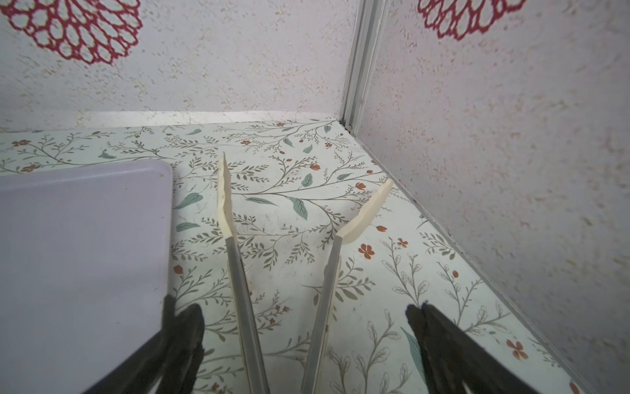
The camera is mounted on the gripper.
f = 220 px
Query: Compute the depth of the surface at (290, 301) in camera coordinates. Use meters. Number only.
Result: 0.187
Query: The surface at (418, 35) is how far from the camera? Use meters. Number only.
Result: 0.343
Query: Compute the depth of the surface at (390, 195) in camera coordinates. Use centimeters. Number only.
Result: 30.7
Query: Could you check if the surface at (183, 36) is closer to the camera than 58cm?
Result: yes
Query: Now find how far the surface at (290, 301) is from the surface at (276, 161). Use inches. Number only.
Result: 8.1
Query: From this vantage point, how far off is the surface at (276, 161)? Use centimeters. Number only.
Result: 34.0
